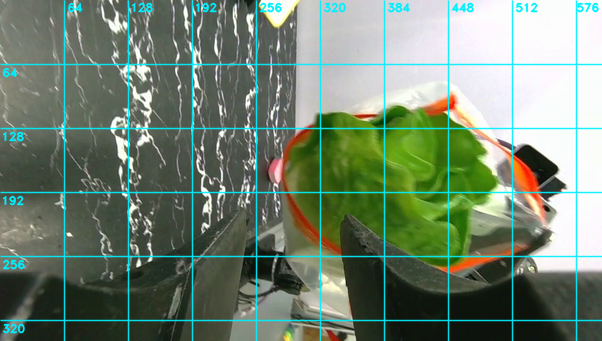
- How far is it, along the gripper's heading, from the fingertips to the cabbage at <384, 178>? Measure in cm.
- 2.1 cm
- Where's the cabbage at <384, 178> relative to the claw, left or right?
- right
